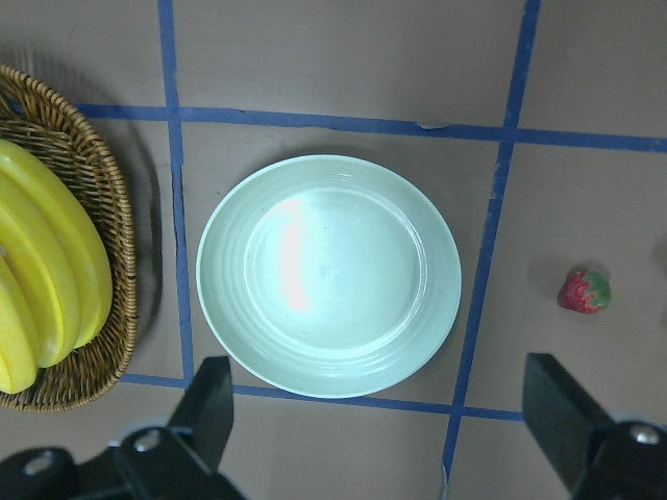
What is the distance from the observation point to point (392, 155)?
1.141 feet

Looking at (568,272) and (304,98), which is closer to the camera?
(304,98)

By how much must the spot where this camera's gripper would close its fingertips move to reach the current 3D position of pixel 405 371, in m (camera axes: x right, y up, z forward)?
(0.039, -0.058, 0.225)

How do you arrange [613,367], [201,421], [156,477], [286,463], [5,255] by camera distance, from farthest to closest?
[286,463]
[613,367]
[5,255]
[201,421]
[156,477]

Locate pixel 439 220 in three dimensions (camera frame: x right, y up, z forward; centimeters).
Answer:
(6.8, 2.0, 33.8)

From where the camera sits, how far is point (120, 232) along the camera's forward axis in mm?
348

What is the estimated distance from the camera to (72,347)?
35.3 centimetres

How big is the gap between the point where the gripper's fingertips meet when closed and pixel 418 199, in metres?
0.195

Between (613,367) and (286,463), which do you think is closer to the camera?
(613,367)

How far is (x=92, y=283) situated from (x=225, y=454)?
21.2cm

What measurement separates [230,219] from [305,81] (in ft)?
0.364

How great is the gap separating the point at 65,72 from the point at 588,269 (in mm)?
409

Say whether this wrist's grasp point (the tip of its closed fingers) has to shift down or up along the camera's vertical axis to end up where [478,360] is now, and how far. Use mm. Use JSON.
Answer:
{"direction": "down", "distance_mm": 54}

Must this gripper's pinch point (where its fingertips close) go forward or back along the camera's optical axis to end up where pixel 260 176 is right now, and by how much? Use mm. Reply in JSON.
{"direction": "forward", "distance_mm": 178}

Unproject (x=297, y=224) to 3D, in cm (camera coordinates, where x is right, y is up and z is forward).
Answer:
(-3.3, 1.8, 36.4)

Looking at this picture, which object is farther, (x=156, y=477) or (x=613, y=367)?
(x=613, y=367)

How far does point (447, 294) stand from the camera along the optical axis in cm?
36.3

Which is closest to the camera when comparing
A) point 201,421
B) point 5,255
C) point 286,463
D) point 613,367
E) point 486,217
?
point 201,421

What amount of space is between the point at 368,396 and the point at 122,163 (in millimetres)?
276

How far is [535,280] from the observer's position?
37.5 cm

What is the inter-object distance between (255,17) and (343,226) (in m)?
0.154

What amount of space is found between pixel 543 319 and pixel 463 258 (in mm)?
84

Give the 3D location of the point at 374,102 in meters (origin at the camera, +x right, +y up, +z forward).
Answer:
(0.023, 0.101, 0.336)

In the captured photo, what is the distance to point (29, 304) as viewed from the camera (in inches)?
12.47

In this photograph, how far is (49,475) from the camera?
0.292ft

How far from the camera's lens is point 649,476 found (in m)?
0.086

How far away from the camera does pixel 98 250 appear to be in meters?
0.361
